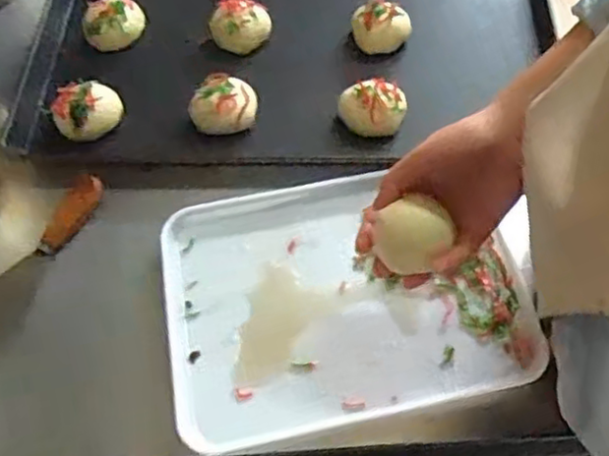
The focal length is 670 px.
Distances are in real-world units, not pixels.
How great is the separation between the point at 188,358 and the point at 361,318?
0.519 feet

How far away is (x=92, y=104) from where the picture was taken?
72.2 centimetres

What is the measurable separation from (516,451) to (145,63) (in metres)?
0.60

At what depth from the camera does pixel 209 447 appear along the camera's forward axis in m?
0.57

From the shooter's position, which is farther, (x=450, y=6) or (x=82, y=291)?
(x=450, y=6)

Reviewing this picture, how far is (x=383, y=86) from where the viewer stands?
702 millimetres

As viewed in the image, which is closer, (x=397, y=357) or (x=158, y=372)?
(x=397, y=357)

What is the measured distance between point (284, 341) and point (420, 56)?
1.609ft

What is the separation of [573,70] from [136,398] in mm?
509

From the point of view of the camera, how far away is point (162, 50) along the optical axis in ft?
2.74

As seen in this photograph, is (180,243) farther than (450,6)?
No

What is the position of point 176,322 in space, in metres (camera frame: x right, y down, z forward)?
(-0.116, 0.086, 0.625)

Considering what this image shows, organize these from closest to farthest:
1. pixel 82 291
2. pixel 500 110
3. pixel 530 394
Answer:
pixel 500 110, pixel 530 394, pixel 82 291

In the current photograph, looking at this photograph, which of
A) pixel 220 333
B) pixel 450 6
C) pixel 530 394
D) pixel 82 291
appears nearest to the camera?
pixel 530 394

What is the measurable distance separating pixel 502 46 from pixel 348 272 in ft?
1.50

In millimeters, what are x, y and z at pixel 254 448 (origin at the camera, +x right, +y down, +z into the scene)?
(-40, 177, 553)

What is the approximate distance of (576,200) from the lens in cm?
30.9

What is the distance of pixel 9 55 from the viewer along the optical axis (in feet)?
2.77

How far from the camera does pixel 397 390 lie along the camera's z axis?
58.6cm

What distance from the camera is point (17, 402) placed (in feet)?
2.12

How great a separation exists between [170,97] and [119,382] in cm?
36.1

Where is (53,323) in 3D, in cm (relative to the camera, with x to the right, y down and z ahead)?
(-24.2, 9.2, 67.3)

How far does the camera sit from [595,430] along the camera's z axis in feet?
1.21
